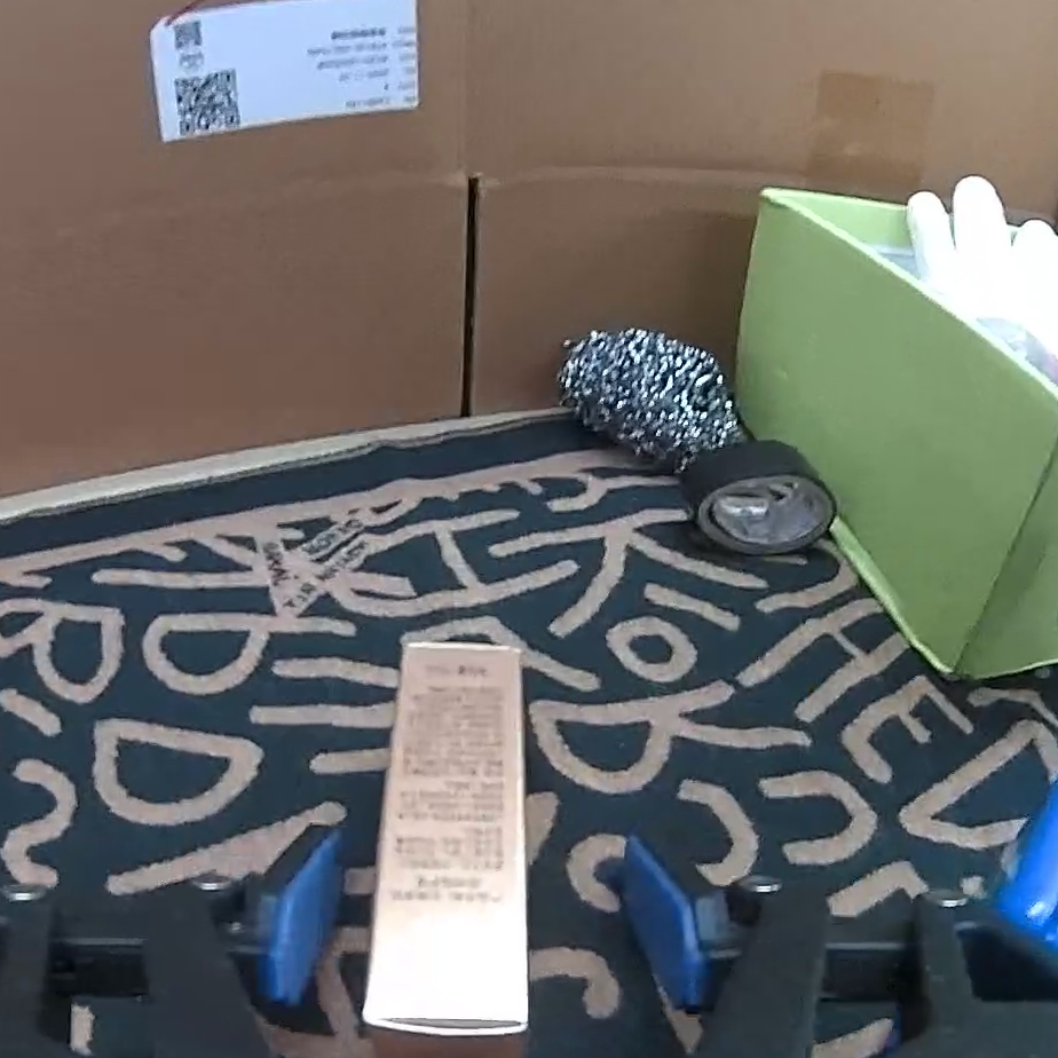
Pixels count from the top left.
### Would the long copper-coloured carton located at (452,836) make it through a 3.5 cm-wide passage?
yes

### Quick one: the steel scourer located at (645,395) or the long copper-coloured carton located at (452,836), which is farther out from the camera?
Probably the steel scourer.

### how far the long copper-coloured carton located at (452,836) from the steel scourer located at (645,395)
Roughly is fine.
~19 cm

